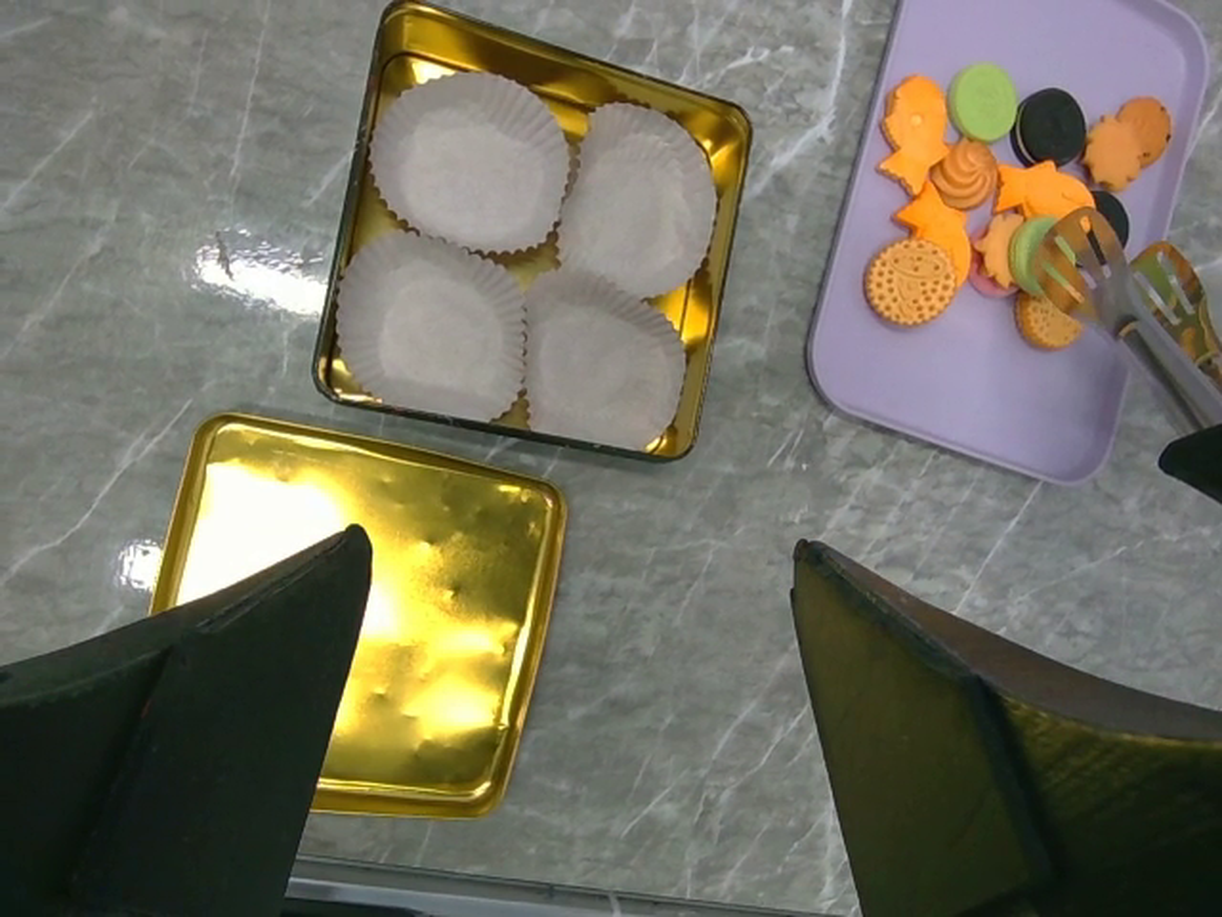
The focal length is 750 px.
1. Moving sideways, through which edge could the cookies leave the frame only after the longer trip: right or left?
left
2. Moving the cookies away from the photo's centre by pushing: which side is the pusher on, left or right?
left
